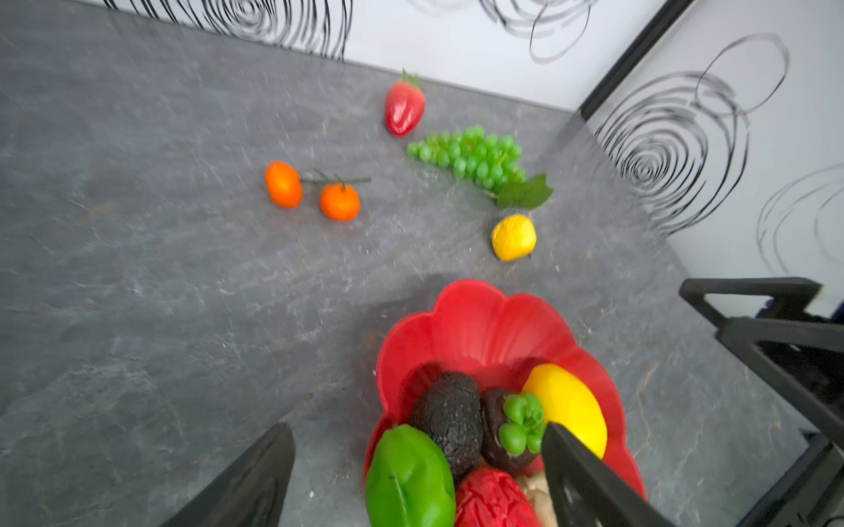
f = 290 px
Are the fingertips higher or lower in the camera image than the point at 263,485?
Higher.
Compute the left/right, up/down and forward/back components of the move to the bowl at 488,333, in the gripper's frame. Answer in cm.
7.5 cm right / 11.0 cm down / 18.6 cm forward.
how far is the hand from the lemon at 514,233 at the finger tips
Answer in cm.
31.0 cm.
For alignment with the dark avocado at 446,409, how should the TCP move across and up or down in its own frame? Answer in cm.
2.2 cm right / 9.8 cm down.
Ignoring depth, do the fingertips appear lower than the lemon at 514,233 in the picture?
Yes.
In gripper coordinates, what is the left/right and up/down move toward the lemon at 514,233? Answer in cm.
12.2 cm right / 4.0 cm down.
